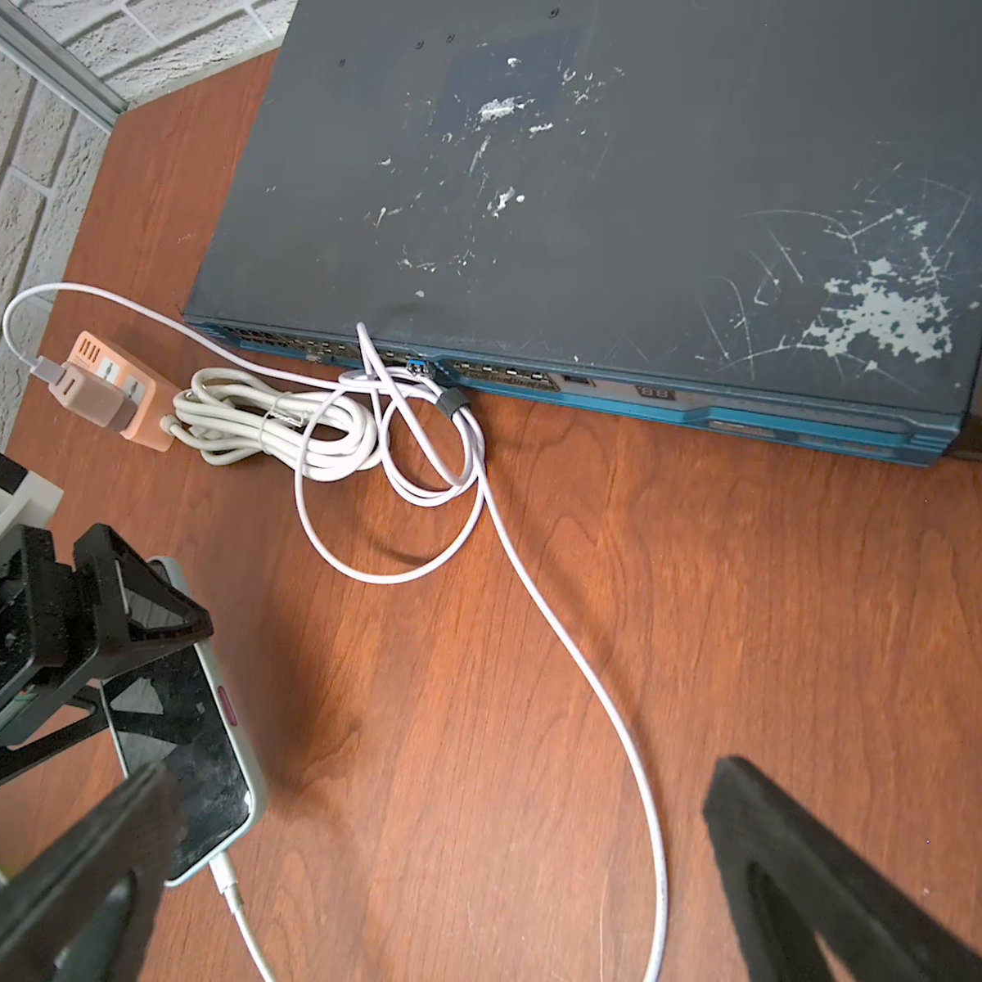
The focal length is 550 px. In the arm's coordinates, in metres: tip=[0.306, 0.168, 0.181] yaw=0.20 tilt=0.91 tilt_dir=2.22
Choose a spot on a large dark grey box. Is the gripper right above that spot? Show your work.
Large dark grey box: at (621, 168)
Spot straight below the gripper: (645, 733)
Error right in the image ≈ 0.024 m (as if seen from straight overhead; perspective puts the point's pixel left of the landing spot)
Error up in the image ≈ 0.230 m
Image right, in the arm's axes = (cos(yaw), sin(yaw)) = (cos(0.20), sin(0.20)) = (0.980, 0.199)
Image up, in the arm's axes = (-sin(yaw), cos(yaw)) = (-0.199, 0.980)
Move = error right × image right + error up × image up = 0.024 × (0.980, 0.199) + 0.230 × (-0.199, 0.980) = (-0.022, 0.230) m
Goal = tip + move = (0.306, 0.168) + (-0.022, 0.230) = (0.284, 0.398) m
Length of the move = √((-0.022)² + 0.230²) = 0.231 m
Lined up (within 0.02 m)? 0.231 ≥ 0.02, so no
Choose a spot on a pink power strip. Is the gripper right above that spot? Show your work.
Pink power strip: at (133, 407)
Spot straight below the gripper: (645, 733)
Error right in the image ≈ -0.355 m
Error up in the image ≈ 0.209 m
Image right, in the arm's axes = (cos(yaw), sin(yaw)) = (cos(0.20), sin(0.20)) = (0.980, 0.199)
Image up, in the arm's axes = (-sin(yaw), cos(yaw)) = (-0.199, 0.980)
Move = error right × image right + error up × image up = -0.355 × (0.980, 0.199) + 0.209 × (-0.199, 0.980) = (-0.389, 0.134) m
Goal = tip + move = (0.306, 0.168) + (-0.389, 0.134) = (-0.083, 0.302) m
Length of the move = √((-0.389)² + 0.134²) = 0.411 m
Lined up (within 0.02 m)? 0.411 ≥ 0.02, so no
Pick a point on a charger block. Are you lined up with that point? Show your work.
Charger block: at (81, 391)
Spot straight below the gripper: (645, 733)
Error right in the image ≈ -0.354 m
Error up in the image ≈ 0.203 m
Image right, in the arm's axes = (cos(yaw), sin(yaw)) = (cos(0.20), sin(0.20)) = (0.980, 0.199)
Image up, in the arm's axes = (-sin(yaw), cos(yaw)) = (-0.199, 0.980)
Move = error right × image right + error up × image up = -0.354 × (0.980, 0.199) + 0.203 × (-0.199, 0.980) = (-0.387, 0.128) m
Goal = tip + move = (0.306, 0.168) + (-0.387, 0.128) = (-0.081, 0.296) m
Length of the move = √((-0.387)² + 0.128²) = 0.408 m
Lined up (within 0.02 m)? 0.408 ≥ 0.02, so no
